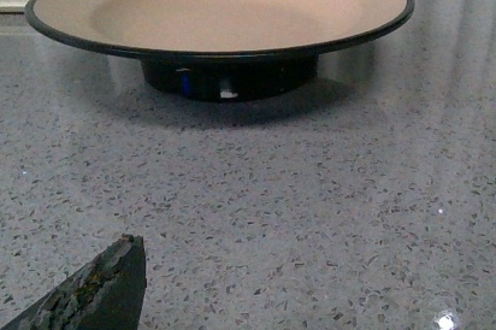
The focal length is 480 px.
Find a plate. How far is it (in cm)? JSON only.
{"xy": [202, 19], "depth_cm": 34.1}
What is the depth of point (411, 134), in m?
0.244
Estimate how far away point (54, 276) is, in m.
0.161
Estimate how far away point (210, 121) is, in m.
0.256
